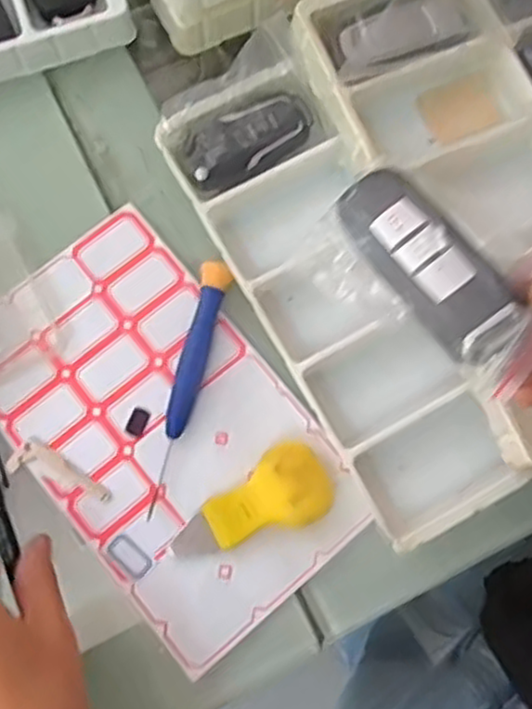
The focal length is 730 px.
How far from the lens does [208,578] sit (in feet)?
1.124

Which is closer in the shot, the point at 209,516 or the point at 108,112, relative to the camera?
the point at 209,516

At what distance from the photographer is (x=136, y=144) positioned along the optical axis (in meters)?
0.386

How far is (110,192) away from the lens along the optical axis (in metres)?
0.382

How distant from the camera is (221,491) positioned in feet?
1.149

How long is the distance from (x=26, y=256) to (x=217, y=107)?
0.122 meters

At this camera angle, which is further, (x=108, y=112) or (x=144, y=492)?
(x=108, y=112)

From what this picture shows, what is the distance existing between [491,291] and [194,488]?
0.175 m

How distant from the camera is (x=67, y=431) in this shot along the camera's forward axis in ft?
1.160

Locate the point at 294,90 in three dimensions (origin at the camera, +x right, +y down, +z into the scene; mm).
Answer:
(15, -134, 373)

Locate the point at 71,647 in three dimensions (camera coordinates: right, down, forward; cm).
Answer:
(-7.8, 11.7, 29.3)

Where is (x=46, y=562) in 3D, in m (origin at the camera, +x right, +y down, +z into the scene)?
(-0.098, 0.093, 0.328)

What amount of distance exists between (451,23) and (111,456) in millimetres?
269

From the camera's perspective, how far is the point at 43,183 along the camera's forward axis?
0.380 meters

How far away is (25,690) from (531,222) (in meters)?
0.295

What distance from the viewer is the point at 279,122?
1.215 ft

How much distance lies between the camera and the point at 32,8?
1.262 feet

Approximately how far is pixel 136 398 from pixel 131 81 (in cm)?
17.4

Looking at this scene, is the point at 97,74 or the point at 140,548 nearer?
the point at 140,548

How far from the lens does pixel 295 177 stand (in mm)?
375

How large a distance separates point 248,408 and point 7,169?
0.178 m
